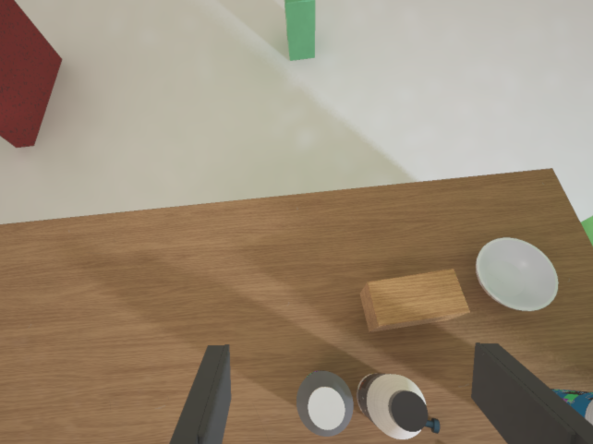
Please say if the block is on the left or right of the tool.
right
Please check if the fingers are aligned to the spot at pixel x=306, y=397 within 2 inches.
no
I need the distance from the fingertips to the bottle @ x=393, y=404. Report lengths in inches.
8.1 inches
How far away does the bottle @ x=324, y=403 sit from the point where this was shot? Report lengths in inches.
10.8 inches
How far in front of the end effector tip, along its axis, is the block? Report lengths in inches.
10.2 inches
